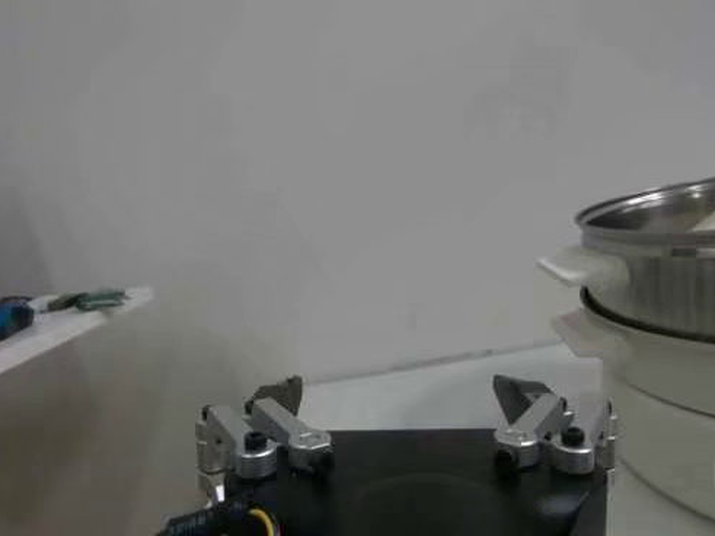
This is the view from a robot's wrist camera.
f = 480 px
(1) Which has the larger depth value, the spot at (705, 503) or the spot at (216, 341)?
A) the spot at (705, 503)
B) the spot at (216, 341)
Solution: B
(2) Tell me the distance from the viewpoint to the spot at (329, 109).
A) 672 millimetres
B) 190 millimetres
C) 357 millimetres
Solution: A
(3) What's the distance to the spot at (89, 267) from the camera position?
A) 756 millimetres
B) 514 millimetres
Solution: A
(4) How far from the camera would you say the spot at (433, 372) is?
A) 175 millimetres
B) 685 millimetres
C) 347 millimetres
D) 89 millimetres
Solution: B
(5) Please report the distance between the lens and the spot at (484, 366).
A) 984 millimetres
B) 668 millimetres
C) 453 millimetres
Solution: B
